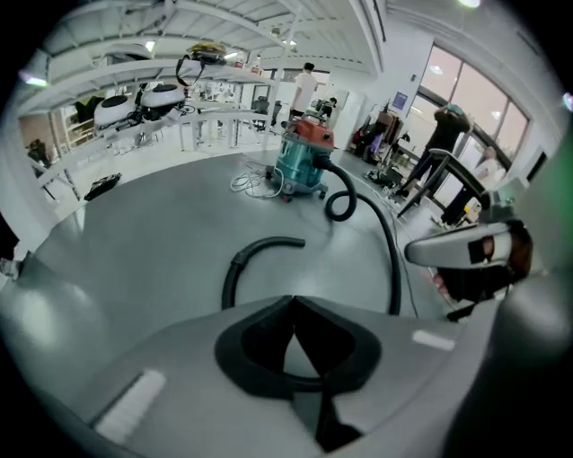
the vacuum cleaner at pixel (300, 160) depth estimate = 67.6 cm
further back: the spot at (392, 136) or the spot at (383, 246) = the spot at (392, 136)
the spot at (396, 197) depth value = 142.9 cm
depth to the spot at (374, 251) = 65.2 cm
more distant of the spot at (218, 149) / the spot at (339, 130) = the spot at (339, 130)
